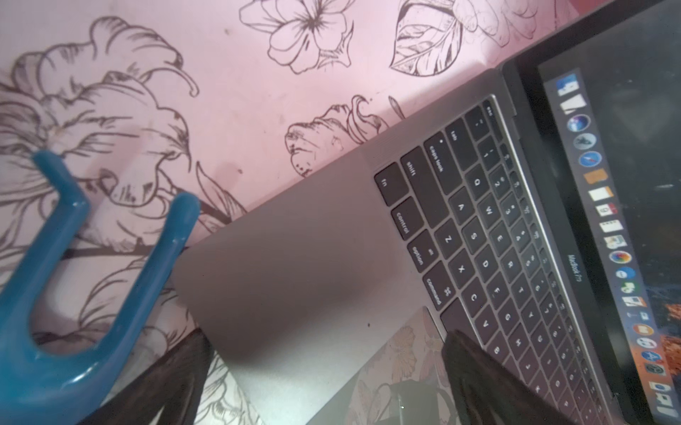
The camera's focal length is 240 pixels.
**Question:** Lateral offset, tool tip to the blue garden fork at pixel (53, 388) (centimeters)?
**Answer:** 8.6 cm to the left

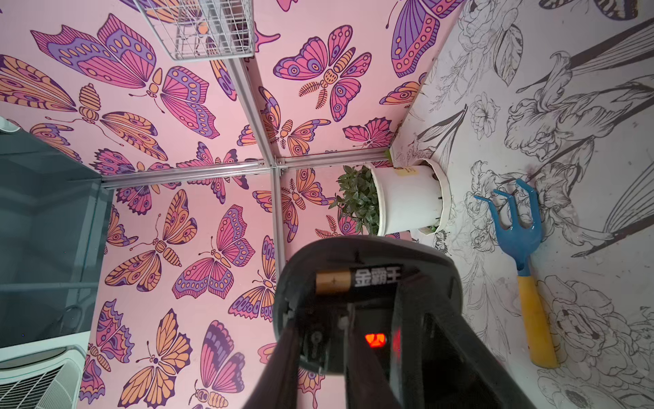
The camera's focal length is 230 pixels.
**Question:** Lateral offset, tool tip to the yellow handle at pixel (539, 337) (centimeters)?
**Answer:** 26.9 cm to the right

